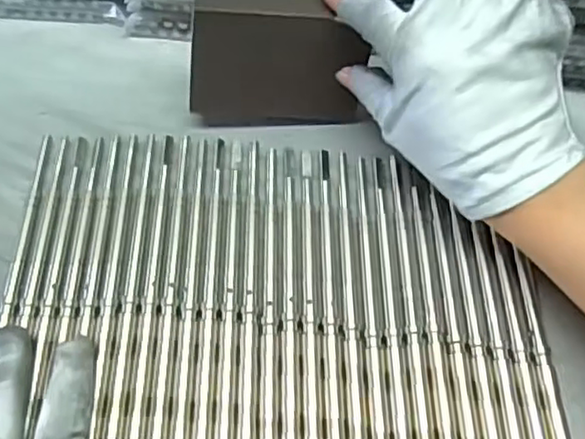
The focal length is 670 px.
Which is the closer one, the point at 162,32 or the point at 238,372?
the point at 238,372

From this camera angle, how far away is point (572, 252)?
300mm

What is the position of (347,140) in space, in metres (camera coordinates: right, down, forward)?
(0.032, -0.046, 0.389)

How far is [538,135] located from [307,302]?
13.5cm

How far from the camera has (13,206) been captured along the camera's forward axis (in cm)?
36.3

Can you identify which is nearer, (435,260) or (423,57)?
(423,57)

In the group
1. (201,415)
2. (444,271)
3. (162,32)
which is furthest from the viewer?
(162,32)

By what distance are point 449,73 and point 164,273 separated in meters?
0.170

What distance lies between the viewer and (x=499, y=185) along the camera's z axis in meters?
0.307

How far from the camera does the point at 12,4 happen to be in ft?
1.424

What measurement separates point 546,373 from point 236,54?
223 millimetres

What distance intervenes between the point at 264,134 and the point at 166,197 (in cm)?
7.0

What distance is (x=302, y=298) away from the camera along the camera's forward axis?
1.100ft

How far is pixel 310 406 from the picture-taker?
0.309 m

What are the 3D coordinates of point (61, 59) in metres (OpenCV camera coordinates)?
(-0.151, -0.104, 0.427)

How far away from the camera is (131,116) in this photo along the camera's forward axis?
1.299ft

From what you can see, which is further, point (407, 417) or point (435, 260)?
point (435, 260)

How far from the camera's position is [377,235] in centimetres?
35.8

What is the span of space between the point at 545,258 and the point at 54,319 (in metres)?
0.234

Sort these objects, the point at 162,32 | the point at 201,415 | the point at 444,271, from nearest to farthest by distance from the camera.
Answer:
the point at 201,415
the point at 444,271
the point at 162,32

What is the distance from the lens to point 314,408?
30.8cm

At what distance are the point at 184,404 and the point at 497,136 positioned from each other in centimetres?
18.7

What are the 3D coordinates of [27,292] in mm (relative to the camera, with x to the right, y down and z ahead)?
(-133, 36, 333)
